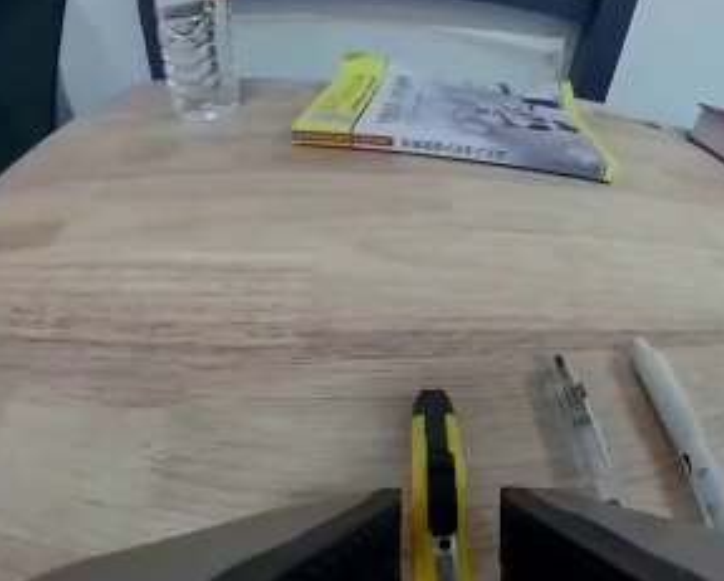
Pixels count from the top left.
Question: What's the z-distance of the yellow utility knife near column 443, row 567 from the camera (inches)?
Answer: 3.7

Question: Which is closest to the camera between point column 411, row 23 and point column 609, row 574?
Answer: point column 609, row 574

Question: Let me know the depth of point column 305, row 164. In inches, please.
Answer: 10.6

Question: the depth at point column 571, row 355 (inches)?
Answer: 5.6

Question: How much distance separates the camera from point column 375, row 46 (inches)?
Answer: 29.0

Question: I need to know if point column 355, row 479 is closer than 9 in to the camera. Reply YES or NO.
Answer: YES

